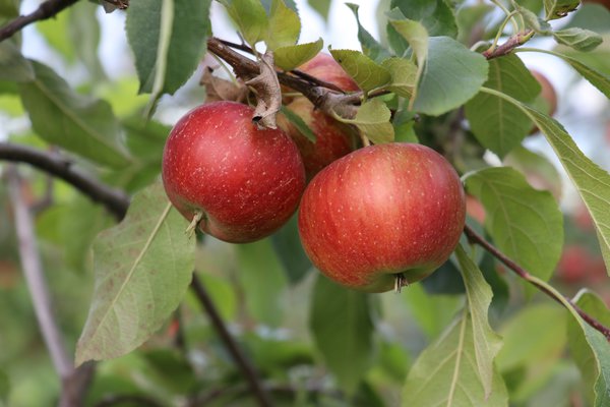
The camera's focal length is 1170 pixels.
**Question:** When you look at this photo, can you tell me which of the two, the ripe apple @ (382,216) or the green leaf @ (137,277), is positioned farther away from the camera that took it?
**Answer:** Given the ripe apple @ (382,216) and the green leaf @ (137,277), the farther one from the lens is the green leaf.

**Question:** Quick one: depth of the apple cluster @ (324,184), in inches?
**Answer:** Along the camera's viewing axis, the apple cluster @ (324,184) is 20 in out.

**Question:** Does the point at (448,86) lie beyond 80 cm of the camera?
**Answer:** no

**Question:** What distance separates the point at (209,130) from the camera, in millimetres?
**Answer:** The point at (209,130) appears at a camera distance of 510 mm.

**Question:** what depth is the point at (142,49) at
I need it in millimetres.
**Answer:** Looking through the camera, the point at (142,49) is about 459 mm away.

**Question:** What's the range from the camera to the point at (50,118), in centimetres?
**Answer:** The estimated depth of the point at (50,118) from the camera is 69 cm.

